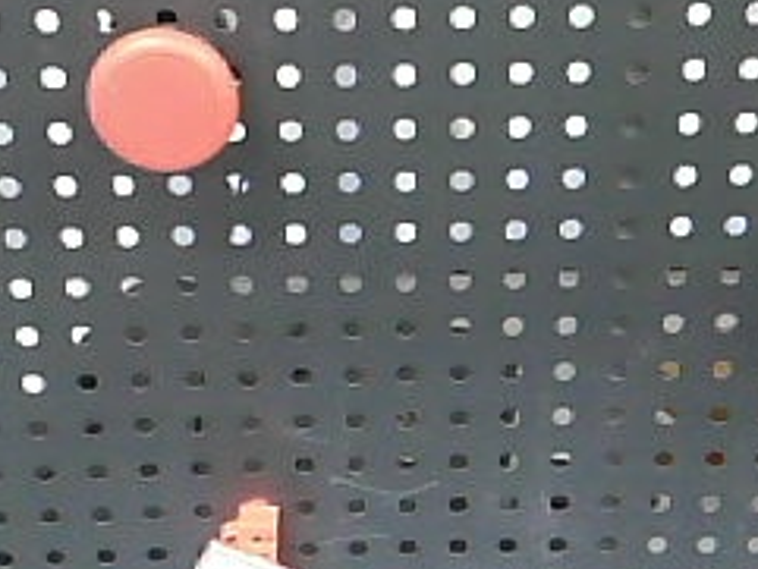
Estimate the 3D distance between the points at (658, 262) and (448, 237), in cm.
6.2
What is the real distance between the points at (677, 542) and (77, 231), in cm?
20.8
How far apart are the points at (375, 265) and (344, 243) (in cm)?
1.1
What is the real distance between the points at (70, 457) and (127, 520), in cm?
2.7
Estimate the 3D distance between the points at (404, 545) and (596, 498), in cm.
6.3
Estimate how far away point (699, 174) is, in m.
0.435
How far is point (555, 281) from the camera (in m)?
0.450
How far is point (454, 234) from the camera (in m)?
0.443
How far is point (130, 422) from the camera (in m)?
0.464
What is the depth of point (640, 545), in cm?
49.0
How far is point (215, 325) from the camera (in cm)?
45.3
